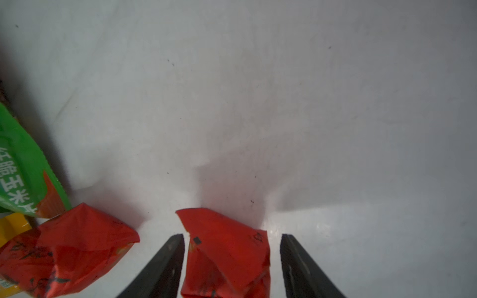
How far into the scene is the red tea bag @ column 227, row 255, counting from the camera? 0.077 meters
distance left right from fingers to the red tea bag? 0.004 meters to the left
